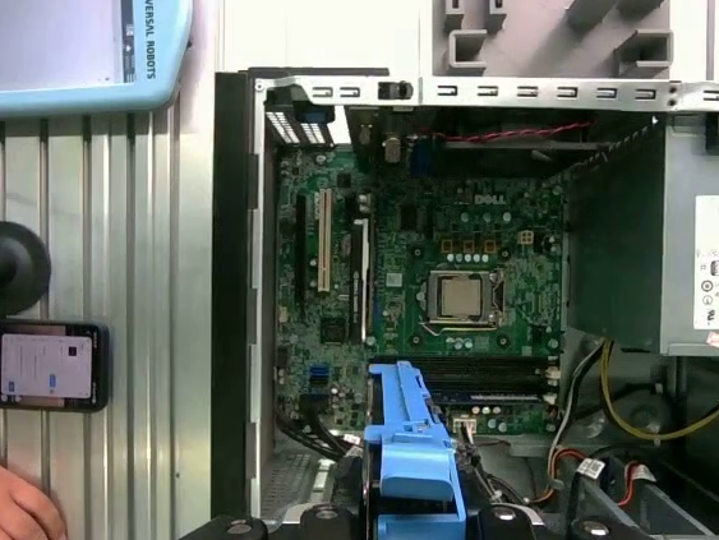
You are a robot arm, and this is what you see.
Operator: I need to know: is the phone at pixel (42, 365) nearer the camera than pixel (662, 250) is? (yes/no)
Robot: No
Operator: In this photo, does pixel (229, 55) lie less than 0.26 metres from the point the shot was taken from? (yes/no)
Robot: No
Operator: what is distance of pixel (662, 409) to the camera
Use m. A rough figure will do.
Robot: 0.43 metres
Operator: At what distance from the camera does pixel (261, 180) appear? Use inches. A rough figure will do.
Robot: 11 inches
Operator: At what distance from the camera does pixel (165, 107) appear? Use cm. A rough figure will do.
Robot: 44 centimetres
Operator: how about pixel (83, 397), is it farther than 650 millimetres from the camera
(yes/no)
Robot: No
